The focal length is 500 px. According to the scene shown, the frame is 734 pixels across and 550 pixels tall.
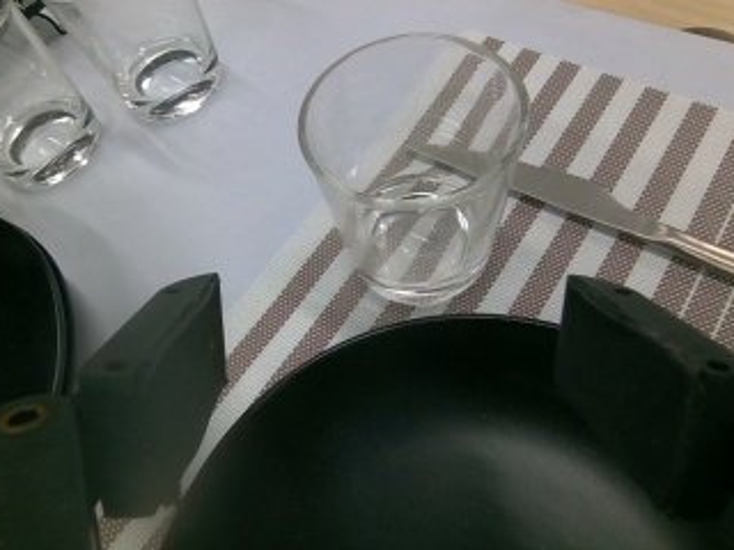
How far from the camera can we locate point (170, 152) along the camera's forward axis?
0.931 feet

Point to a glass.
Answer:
(414, 173)

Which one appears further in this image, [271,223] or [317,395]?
[271,223]

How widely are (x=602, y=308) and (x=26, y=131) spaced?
299 mm

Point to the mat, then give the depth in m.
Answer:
[664, 161], 0.237 m

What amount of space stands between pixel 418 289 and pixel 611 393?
12.6cm

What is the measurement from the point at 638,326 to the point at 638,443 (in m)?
0.018

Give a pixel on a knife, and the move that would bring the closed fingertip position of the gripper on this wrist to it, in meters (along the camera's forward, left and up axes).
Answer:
[643, 230], offset (0.105, -0.114, 0.025)

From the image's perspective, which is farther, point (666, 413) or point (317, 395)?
point (317, 395)

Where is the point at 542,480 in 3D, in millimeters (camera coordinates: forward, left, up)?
(175, -61, -71)

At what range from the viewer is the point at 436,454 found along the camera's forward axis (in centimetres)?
18.2

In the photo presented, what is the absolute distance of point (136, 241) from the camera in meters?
0.257

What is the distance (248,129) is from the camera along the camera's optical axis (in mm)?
284

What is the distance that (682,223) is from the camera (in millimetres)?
221

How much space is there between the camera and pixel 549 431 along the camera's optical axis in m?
0.179

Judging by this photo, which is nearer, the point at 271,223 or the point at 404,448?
the point at 404,448

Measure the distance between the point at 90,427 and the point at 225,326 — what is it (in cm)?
16.4

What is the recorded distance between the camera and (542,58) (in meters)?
0.278

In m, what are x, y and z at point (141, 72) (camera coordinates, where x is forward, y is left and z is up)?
(0.267, 0.124, 0.111)

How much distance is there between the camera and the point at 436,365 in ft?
0.617
